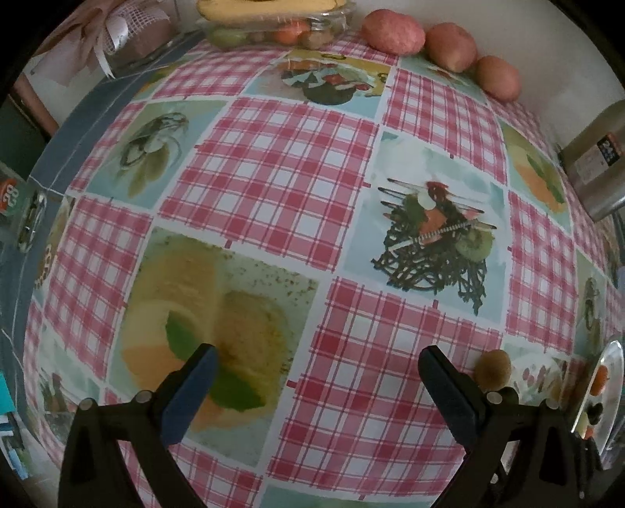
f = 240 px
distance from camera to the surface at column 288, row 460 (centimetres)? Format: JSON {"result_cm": 10.2}
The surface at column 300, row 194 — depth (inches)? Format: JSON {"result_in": 5.4}
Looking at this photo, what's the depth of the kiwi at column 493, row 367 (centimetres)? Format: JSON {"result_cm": 10.1}
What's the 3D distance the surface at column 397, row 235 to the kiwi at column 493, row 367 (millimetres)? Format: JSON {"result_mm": 97}
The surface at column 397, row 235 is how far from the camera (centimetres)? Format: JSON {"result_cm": 13.3}
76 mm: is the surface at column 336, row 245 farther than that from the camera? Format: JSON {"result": true}
